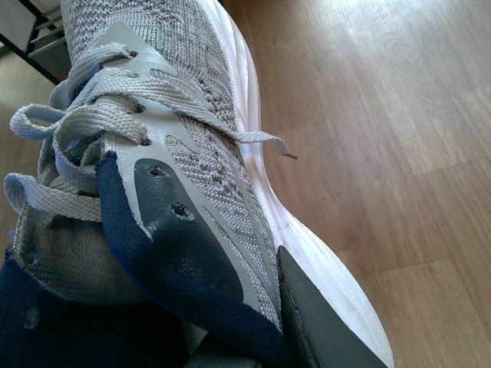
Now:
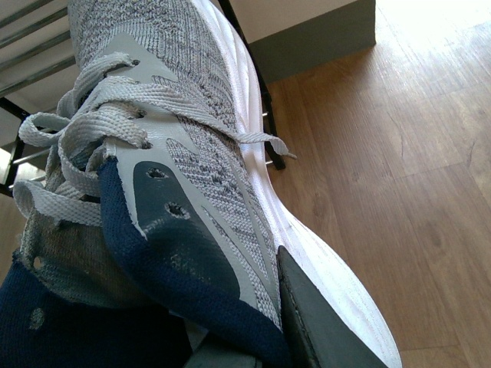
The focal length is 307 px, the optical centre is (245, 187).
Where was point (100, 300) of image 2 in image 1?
moved
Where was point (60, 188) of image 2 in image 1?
moved
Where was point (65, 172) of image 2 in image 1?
moved
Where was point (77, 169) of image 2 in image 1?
moved
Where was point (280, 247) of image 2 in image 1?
on the gripper
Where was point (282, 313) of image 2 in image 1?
on the gripper
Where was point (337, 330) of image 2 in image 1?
on the gripper
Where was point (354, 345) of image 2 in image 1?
on the gripper
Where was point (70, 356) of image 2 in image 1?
on the gripper
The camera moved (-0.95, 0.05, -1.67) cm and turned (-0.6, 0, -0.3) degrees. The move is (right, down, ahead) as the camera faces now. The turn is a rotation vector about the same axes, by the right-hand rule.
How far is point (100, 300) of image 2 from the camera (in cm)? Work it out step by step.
In image 1: it moved, so can't triangulate
Estimated depth ≈ 10.2 cm
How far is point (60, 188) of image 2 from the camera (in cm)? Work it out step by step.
In image 1: it moved, so can't triangulate
Estimated depth ≈ 9.2 cm
